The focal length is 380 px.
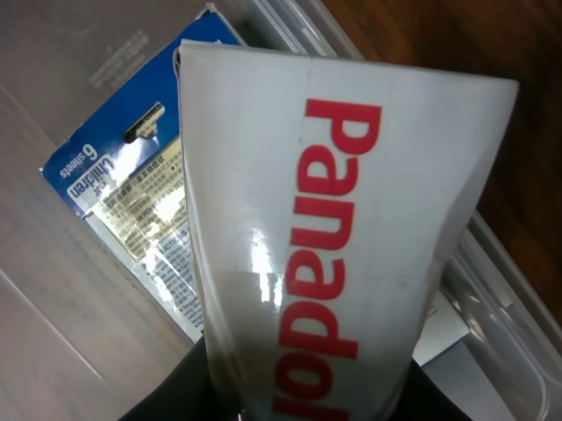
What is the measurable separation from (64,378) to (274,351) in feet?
0.71

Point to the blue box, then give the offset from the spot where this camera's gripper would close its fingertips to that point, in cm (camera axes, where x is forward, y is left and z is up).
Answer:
(121, 176), offset (6.5, 7.0, 4.9)

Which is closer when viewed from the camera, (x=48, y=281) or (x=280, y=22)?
(x=280, y=22)

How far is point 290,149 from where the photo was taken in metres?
0.06

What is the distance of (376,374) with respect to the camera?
2.40 inches

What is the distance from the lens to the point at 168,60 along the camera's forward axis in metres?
0.15

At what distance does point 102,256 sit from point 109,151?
0.07 meters

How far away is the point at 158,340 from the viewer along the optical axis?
0.689ft

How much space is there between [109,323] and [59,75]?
0.426ft

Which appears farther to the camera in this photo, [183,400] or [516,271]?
[516,271]

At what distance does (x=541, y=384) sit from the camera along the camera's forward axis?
7.49 inches

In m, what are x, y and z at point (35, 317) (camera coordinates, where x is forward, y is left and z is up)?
(0.216, 0.135, -0.059)

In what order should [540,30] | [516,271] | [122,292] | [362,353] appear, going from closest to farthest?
[362,353] → [540,30] → [516,271] → [122,292]

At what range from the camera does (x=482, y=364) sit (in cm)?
19.2

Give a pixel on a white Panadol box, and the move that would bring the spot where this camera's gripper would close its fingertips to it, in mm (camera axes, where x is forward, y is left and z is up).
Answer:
[327, 222], offset (-39, -2, 33)

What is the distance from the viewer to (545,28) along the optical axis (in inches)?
6.21

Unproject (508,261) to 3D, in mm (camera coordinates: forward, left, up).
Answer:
(180, -112, -25)

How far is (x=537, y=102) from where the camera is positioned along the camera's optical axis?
0.16m

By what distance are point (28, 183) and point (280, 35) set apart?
14.7 centimetres
